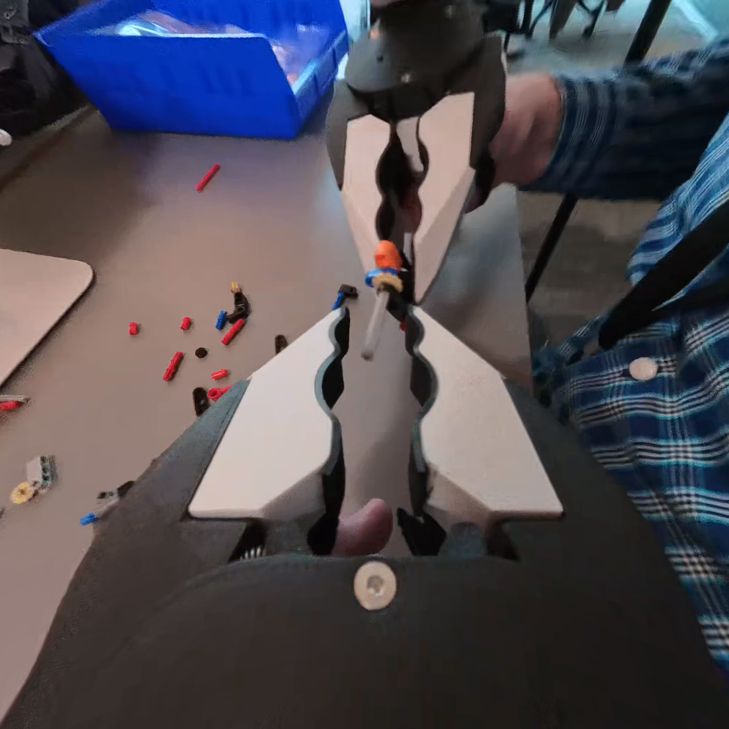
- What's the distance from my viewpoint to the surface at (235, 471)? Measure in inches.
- approx. 2.8 in
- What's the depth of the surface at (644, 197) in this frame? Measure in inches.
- approx. 11.1 in
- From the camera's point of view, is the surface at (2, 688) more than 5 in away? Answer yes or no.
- yes
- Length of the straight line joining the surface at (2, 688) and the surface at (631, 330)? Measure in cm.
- approx. 35.2 cm
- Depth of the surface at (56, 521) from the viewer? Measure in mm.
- approx. 219 mm
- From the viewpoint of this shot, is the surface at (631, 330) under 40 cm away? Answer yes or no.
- yes
